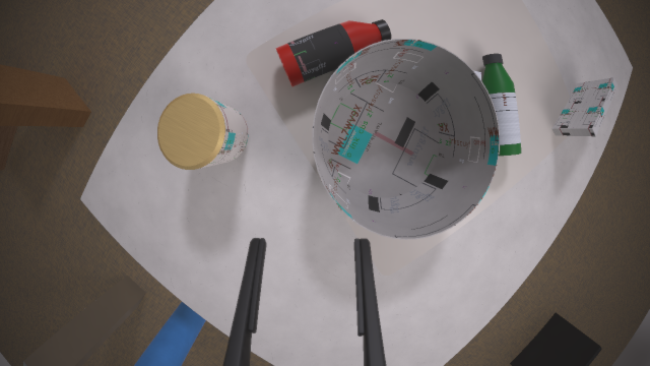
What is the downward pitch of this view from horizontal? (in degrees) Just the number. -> 82
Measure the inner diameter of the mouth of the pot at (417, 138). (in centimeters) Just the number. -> 19.1
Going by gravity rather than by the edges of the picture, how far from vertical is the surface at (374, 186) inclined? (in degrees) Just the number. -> 90
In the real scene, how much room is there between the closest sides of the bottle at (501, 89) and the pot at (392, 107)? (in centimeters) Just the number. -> 5.9
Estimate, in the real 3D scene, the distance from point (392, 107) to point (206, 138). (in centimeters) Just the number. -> 23.1
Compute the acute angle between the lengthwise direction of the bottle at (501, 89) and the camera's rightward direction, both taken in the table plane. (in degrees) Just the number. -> 82
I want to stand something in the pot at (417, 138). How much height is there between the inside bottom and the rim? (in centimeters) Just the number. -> 10.9
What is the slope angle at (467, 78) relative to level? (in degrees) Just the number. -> 88
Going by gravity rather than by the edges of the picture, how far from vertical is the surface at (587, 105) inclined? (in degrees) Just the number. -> 0
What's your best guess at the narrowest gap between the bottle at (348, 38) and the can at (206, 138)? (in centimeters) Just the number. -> 7.2
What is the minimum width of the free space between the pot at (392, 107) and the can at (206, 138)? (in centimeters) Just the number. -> 8.1
